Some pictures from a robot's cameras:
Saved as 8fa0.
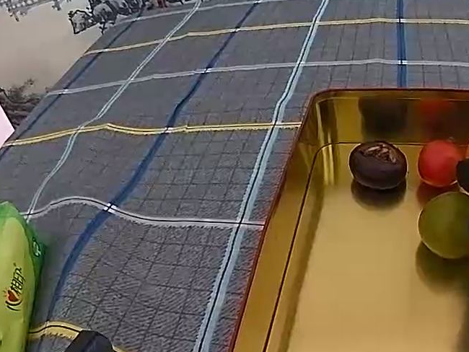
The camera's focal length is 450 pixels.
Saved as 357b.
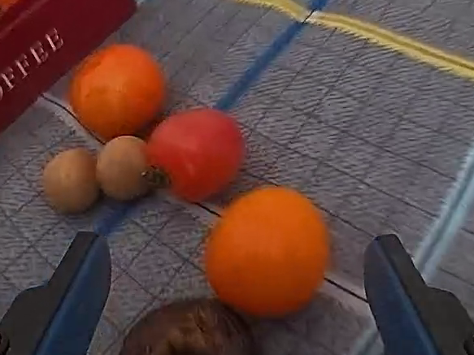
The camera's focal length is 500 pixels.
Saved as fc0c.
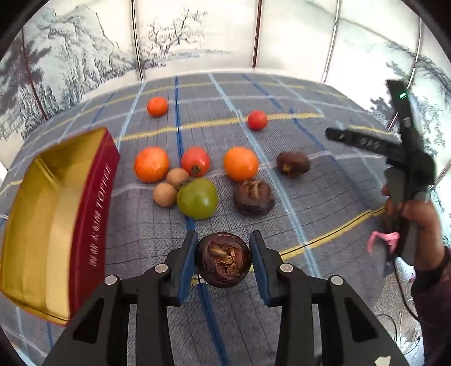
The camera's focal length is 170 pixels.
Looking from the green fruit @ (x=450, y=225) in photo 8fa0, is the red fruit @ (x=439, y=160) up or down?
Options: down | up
up
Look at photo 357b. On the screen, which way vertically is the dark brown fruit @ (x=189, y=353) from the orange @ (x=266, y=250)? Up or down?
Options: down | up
down
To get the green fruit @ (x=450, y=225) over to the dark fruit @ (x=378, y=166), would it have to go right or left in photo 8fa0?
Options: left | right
left
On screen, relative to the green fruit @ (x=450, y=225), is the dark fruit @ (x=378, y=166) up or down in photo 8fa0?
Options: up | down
up
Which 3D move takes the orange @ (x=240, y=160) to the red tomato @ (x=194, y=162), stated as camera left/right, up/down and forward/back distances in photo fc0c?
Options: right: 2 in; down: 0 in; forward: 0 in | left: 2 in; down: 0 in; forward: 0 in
left: 2 in; down: 0 in; forward: 0 in
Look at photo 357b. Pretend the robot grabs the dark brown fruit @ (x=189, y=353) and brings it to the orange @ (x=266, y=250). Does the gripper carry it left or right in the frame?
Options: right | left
right
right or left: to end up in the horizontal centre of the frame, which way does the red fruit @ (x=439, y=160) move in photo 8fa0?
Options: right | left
left
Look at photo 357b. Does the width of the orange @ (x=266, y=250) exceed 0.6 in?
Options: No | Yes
Yes
